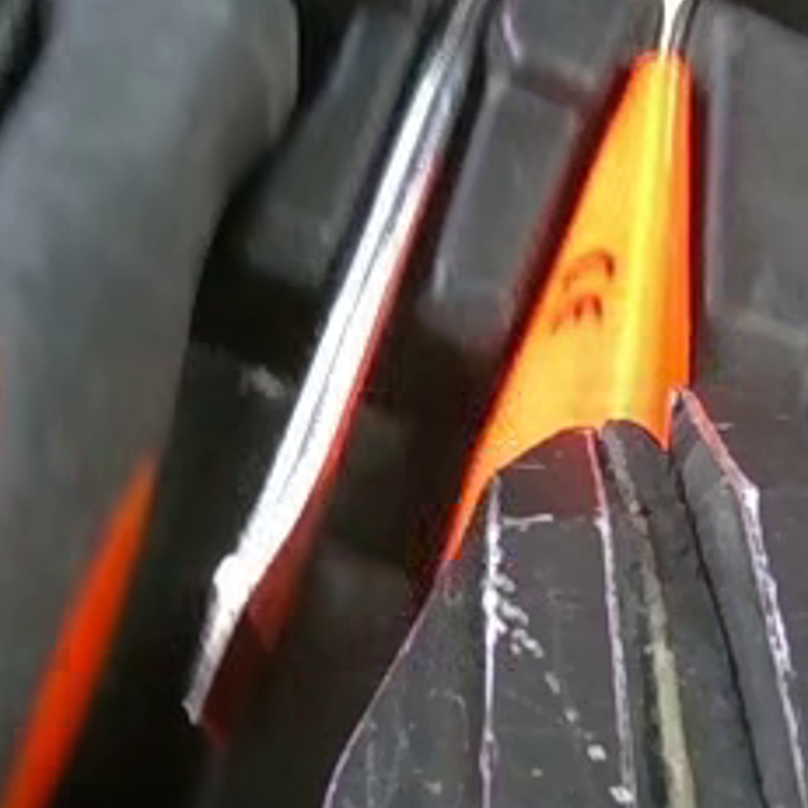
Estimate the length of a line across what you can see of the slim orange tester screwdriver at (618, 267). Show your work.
Real size ≈ 1.3 cm
Opposite edges: (562, 245), (698, 299)
Size in pixels = sqrt((698 - 562)^2 + (299 - 245)^2) = 146 px
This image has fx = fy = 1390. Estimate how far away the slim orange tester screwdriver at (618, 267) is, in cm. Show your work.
Depth = focal length * real size / size in pixels = 1390 * 1.3 / 146 = 12.4 cm
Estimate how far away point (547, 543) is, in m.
0.07
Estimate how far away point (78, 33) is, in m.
0.11
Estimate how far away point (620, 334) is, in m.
0.11
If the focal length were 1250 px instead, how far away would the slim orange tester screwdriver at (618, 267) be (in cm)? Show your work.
Depth = focal length * real size / size in pixels = 1250 * 1.3 / 146 = 11.1 cm
